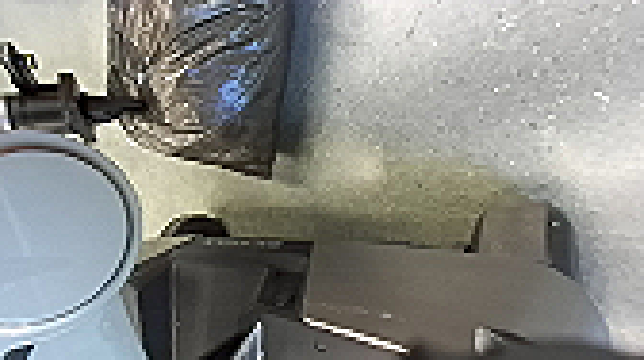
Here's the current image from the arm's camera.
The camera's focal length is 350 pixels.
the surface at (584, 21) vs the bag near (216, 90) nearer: surface at (584, 21)
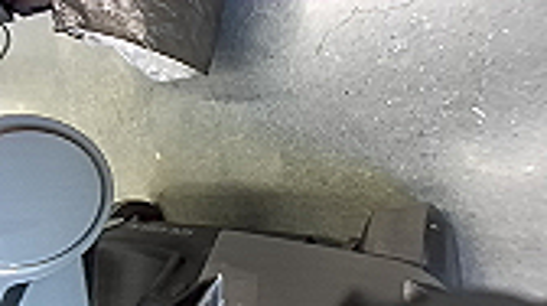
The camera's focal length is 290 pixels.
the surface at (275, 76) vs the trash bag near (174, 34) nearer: trash bag near (174, 34)
